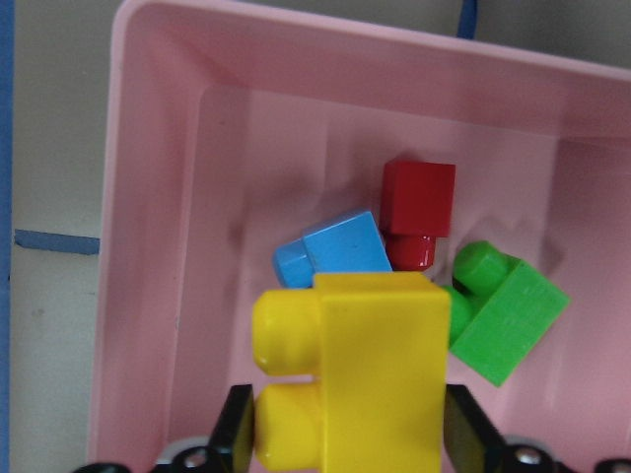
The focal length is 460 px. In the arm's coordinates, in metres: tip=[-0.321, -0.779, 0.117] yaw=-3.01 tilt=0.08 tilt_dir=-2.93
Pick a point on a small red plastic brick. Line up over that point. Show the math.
Small red plastic brick: at (417, 191)
Going straight down, the gripper lands at: (353, 402)
Offset right in the picture ≈ 0.047 m
Offset up in the picture ≈ 0.072 m
Picture right, in the arm's axes = (cos(yaw), sin(yaw)) = (cos(-3.01), sin(-3.01)) = (-0.991, -0.131)
Picture up, in the arm's axes = (-sin(yaw), cos(yaw)) = (0.131, -0.991)
Move = offset right × picture right + offset up × picture up = 0.047 × (-0.991, -0.131) + 0.072 × (0.131, -0.991) = (-0.037, -0.078) m
Goal = tip + move = (-0.321, -0.779) + (-0.037, -0.078) = (-0.358, -0.857) m
Length of the move = √((-0.037)² + (-0.078)²) = 0.086 m
Lined up before moving (within 0.02 m)? 0.086 ≥ 0.02, so no
